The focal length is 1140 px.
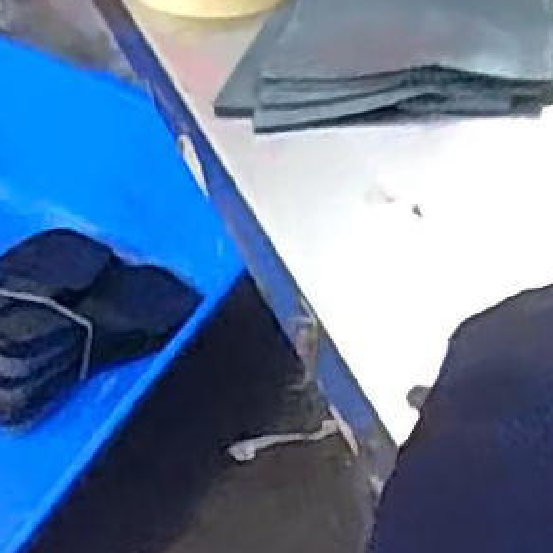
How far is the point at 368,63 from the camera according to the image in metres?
0.460

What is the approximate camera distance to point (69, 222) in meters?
1.351

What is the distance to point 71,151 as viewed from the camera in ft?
4.386

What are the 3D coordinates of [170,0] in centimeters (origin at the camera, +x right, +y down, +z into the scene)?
(-4.7, -12.1, 49.6)

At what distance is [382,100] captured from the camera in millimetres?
457

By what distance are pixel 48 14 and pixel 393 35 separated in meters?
1.287

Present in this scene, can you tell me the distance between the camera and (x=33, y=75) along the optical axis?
131.6 centimetres

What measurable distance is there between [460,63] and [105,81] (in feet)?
2.997

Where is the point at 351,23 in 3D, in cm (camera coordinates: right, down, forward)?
(3.2, -10.7, 47.6)

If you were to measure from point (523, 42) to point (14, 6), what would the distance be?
131.1 centimetres

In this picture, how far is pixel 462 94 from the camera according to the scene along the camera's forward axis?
45.6 cm

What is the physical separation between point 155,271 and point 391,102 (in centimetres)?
84.2

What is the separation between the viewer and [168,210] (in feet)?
4.378

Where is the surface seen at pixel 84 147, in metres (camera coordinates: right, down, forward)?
(-0.223, -0.151, 1.334)

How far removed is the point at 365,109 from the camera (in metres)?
0.457

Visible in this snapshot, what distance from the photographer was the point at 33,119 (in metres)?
1.325
